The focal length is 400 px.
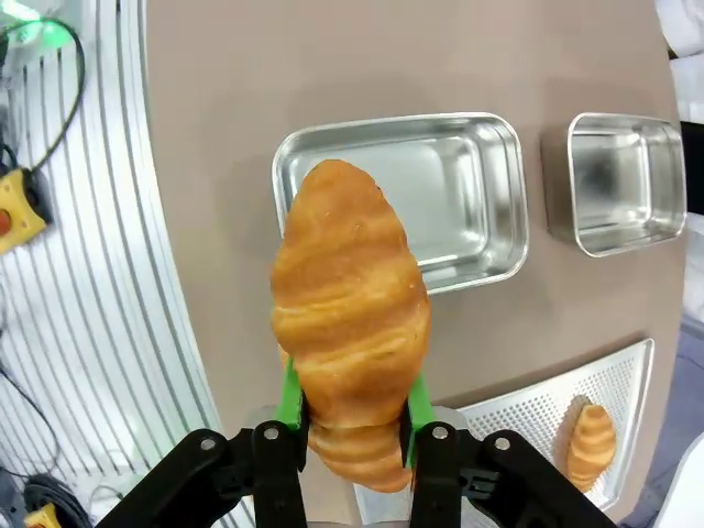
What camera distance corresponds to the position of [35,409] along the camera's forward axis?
440 millimetres

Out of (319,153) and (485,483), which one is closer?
(485,483)

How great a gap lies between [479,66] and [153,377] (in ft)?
1.688

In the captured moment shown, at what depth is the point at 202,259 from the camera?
0.309m

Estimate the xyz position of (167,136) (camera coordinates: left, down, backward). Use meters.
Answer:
(0.149, -0.108, -0.284)

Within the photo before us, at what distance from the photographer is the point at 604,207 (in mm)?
361

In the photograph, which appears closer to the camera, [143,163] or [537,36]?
[537,36]

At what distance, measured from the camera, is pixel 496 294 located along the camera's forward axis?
360 millimetres

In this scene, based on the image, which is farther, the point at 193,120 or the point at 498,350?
the point at 498,350

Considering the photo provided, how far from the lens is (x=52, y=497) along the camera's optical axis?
452mm

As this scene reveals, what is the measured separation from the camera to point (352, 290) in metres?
0.115

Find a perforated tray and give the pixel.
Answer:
(518, 424)

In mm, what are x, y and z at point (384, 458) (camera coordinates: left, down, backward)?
(-11, 65, -127)

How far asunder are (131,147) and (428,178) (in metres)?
0.338

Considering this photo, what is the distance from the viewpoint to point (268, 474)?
0.085 metres

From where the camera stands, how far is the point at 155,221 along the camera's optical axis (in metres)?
0.422

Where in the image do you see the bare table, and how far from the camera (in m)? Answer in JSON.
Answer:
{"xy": [330, 65], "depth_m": 0.294}

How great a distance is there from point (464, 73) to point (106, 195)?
1.353ft

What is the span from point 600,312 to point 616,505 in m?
0.406

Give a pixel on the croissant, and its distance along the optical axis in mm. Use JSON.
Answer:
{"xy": [351, 319], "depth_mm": 114}
